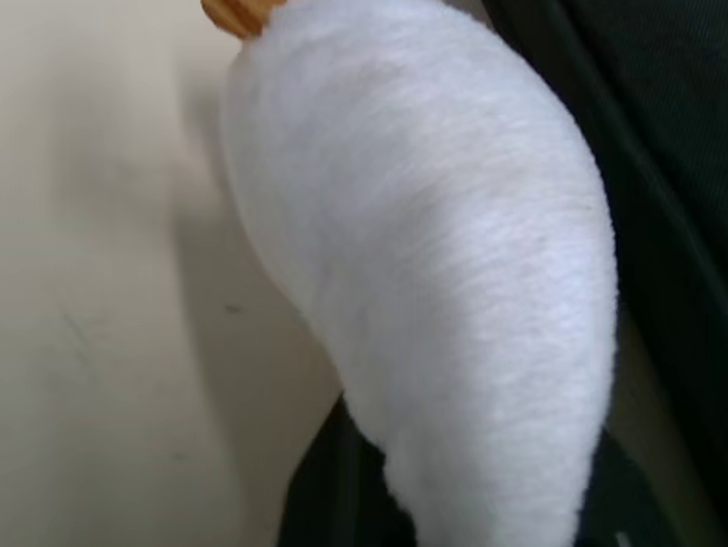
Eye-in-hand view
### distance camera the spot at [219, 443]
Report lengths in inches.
3.8 in

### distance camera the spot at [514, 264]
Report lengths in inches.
2.2 in

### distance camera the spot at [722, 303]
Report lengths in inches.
3.6 in

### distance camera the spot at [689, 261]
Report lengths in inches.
3.8 in

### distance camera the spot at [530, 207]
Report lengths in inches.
2.3 in

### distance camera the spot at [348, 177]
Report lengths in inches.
2.5 in

